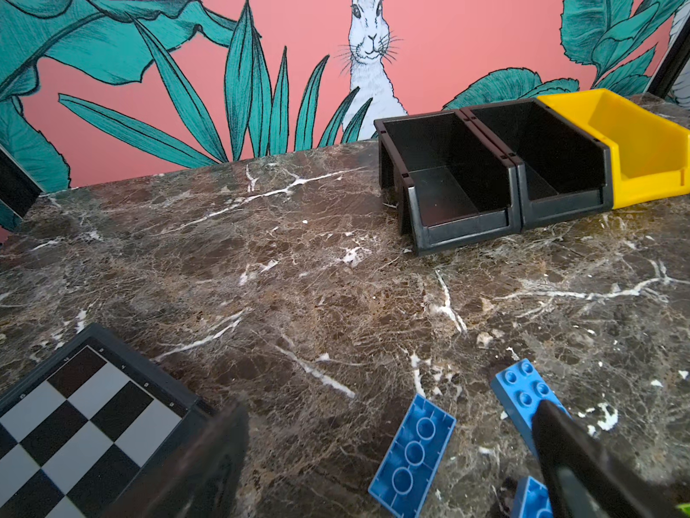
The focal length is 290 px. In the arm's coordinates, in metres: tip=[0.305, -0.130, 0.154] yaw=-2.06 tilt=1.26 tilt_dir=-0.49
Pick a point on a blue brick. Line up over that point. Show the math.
Blue brick: pixel (402, 481)
Going straight down, the gripper lands at: (385, 488)
Error right in the image ~ 0.011 m
Error up in the image ~ 0.003 m
Image right, in the arm's axes = (cos(yaw), sin(yaw)) = (cos(-2.06), sin(-2.06)) = (-0.470, -0.883)
Image up, in the arm's axes = (-sin(yaw), cos(yaw)) = (0.883, -0.470)
Move = error right * image right + error up * image up = 0.011 * (-0.470, -0.883) + 0.003 * (0.883, -0.470) = (-0.003, -0.011) m
New position = tip + move = (0.305, -0.130) + (-0.003, -0.011) = (0.302, -0.141) m
Distance to move = sqrt((-0.003)**2 + (-0.011)**2) = 0.011 m
Lined up already (within 0.02 m)? 0.011 < 0.02, so yes
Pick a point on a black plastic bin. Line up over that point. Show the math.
Black plastic bin: pixel (451, 175)
Going straight down, the gripper lands at: (385, 488)
Error right in the image ~ 0.099 m
Error up in the image ~ 0.343 m
Image right, in the arm's axes = (cos(yaw), sin(yaw)) = (cos(-2.06), sin(-2.06)) = (-0.470, -0.883)
Image up, in the arm's axes = (-sin(yaw), cos(yaw)) = (0.883, -0.470)
Move = error right * image right + error up * image up = 0.099 * (-0.470, -0.883) + 0.343 * (0.883, -0.470) = (0.256, -0.249) m
New position = tip + move = (0.305, -0.130) + (0.256, -0.249) = (0.561, -0.379) m
Distance to move = sqrt(0.256**2 + (-0.249)**2) = 0.357 m
Lined up already (within 0.02 m)? 0.357 >= 0.02, so no
